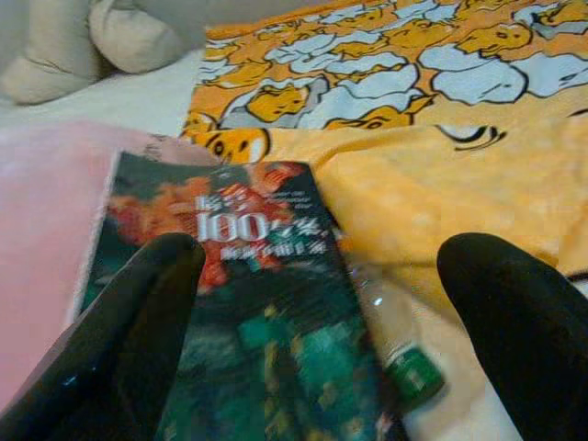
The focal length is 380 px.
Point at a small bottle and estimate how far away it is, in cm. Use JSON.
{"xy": [417, 378], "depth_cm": 19.3}
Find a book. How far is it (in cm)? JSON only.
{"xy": [278, 365], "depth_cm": 17.5}
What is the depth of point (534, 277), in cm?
7.0
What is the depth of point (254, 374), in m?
0.17
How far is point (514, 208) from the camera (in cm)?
21.8
